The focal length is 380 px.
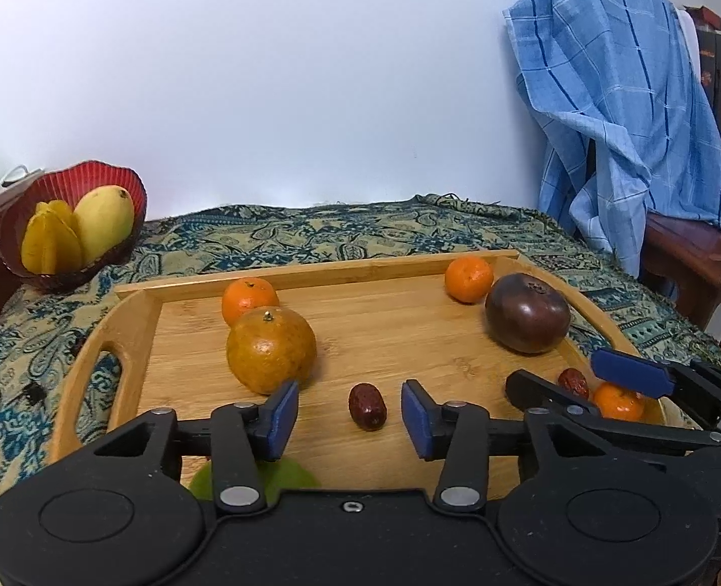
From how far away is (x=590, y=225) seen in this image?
1.885 feet

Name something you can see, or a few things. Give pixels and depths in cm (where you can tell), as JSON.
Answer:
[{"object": "patterned cloth", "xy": [304, 231], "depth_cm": 45.6}, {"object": "small tangerine", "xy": [469, 279], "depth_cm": 29.0}, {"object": "wooden tray", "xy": [132, 327], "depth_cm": 23.5}, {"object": "red bowl", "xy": [87, 185]}, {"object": "starfruit", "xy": [50, 241], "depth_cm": 28.7}, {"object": "large brownish orange", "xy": [269, 349], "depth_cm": 19.2}]

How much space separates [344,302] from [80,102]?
0.583 metres

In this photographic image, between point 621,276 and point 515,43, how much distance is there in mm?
448

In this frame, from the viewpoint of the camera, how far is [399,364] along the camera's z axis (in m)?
0.242

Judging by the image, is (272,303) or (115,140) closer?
(272,303)

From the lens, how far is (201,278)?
11.42 inches

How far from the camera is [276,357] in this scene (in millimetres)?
192

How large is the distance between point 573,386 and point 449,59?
608 mm

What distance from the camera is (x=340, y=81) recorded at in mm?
555

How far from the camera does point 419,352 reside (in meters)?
0.252

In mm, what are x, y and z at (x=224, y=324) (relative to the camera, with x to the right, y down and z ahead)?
(-101, 23, 267)

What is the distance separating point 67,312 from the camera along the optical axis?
286 mm

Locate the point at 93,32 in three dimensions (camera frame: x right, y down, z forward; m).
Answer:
(-0.438, -0.434, 0.384)

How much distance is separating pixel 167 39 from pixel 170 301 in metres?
0.468

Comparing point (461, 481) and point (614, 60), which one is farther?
point (614, 60)

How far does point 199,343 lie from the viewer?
0.246 m
